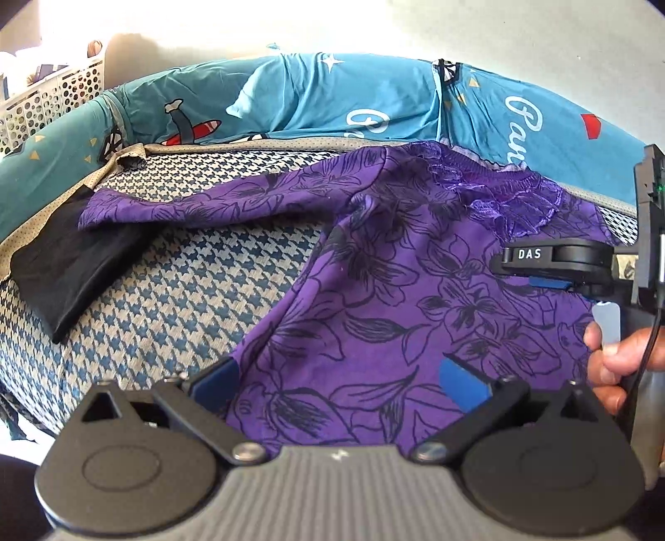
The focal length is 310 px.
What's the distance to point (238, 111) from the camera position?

Roughly 20.0 in.

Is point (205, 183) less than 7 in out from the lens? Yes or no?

No

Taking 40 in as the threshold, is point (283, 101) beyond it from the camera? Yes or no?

No

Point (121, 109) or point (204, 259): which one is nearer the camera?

Point (204, 259), by the look of it.

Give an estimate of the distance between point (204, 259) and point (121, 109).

roughly 20.9 in

